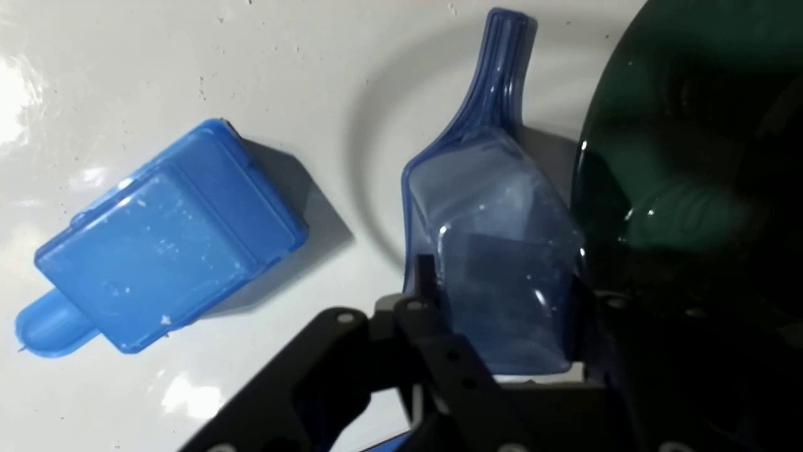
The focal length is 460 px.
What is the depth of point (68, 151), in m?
0.180
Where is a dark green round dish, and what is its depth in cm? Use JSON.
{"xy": [672, 81], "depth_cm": 18.6}
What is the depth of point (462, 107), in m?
0.191
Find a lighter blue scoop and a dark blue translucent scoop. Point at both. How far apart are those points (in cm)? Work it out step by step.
Lighter blue scoop: pixel (169, 244), depth: about 14.7 cm
Dark blue translucent scoop: pixel (489, 207), depth: about 14.9 cm
Difference across the image: about 10.3 cm
Depth difference = 14.9 - 14.7 = 0.2 cm
Total distance = sqrt(difference across the image^2 + depth difference^2) = sqrt(10.3^2 + 0.2^2) = 10.3 cm
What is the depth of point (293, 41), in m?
0.179
